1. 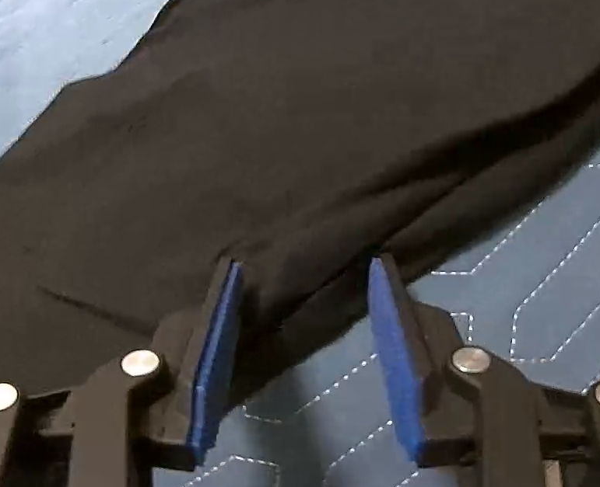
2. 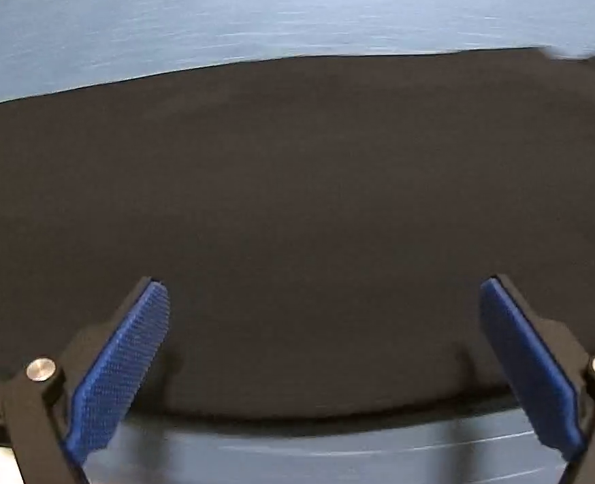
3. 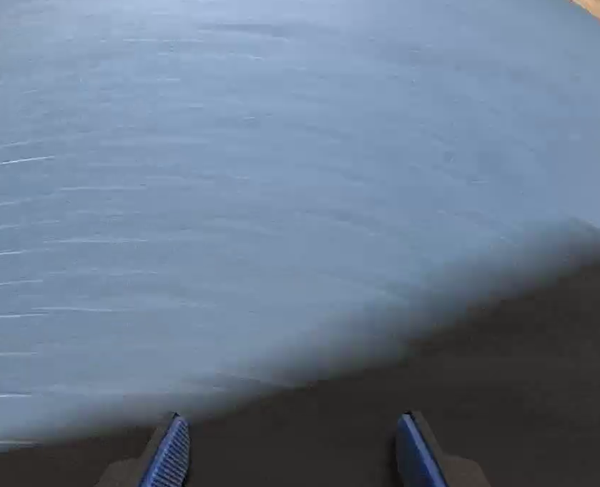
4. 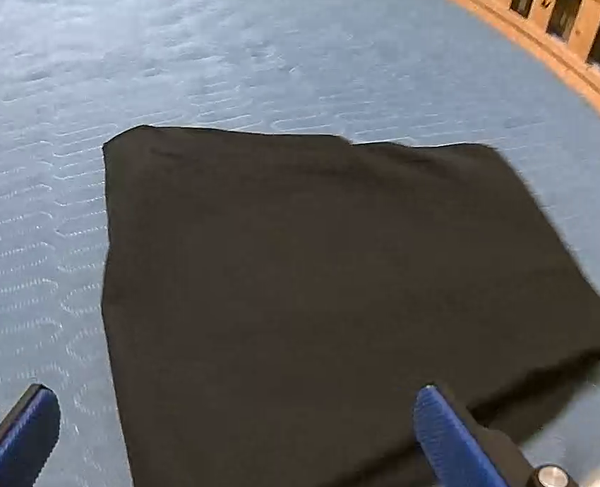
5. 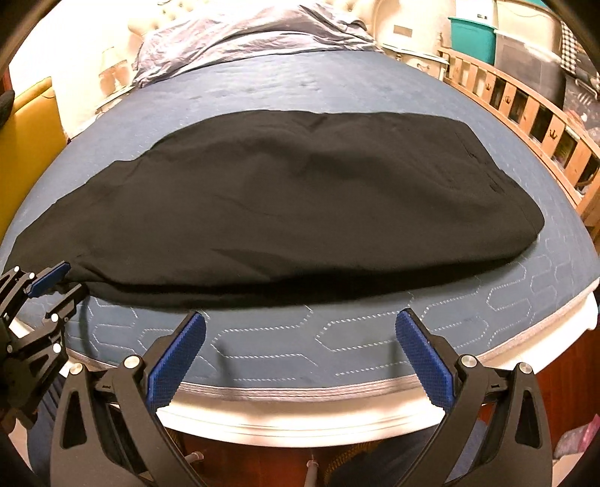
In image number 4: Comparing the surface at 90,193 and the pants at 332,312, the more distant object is the surface at 90,193.
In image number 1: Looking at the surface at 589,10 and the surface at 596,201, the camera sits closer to the surface at 596,201.
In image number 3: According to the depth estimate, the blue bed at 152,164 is twenty-two centimetres from the camera.
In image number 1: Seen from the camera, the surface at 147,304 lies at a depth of eighteen centimetres.
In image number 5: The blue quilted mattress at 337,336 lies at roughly thirteen centimetres from the camera.
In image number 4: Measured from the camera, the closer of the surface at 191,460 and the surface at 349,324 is the surface at 191,460.
